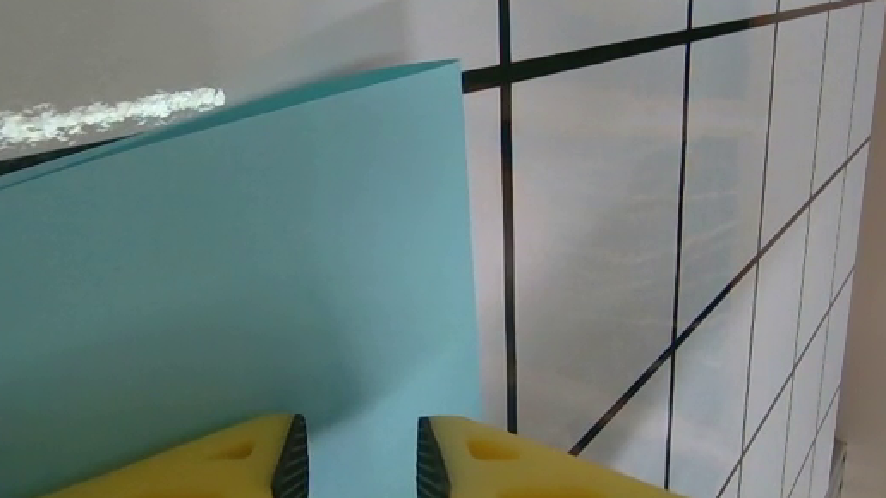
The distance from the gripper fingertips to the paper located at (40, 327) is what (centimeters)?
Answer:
About 4.7 centimeters.
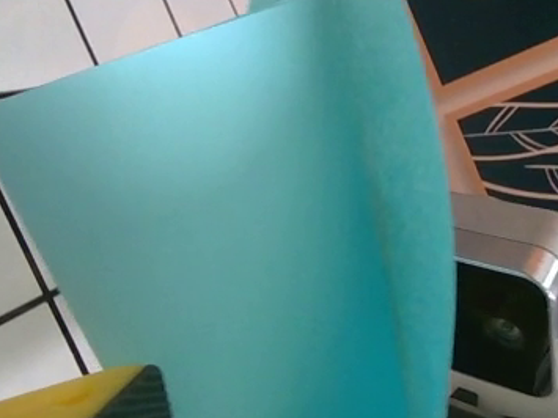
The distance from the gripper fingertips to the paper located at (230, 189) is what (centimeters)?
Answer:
About 4.6 centimeters.
